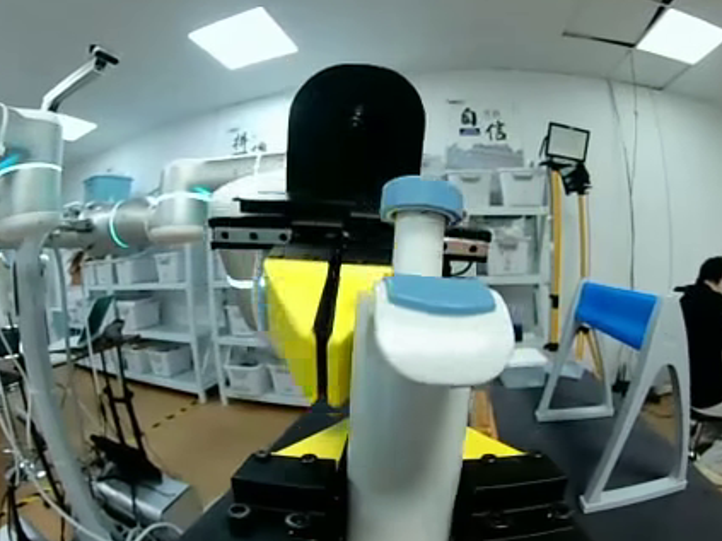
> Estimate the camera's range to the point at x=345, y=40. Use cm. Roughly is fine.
Looking through the camera, the point at x=345, y=40 is about 220 centimetres away.
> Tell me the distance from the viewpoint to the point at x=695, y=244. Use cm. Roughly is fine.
The distance between the lens and the point at x=695, y=244 is 206 centimetres.
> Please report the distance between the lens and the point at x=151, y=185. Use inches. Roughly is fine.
Measured from the camera, the point at x=151, y=185 is 132 inches away.
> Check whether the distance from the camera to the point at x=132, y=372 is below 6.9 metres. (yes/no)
yes
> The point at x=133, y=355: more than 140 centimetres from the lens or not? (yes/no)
yes
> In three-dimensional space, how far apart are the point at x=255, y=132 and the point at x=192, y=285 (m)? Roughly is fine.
Going straight from the point at x=255, y=132 to the point at x=192, y=285 covers 1.46 metres.
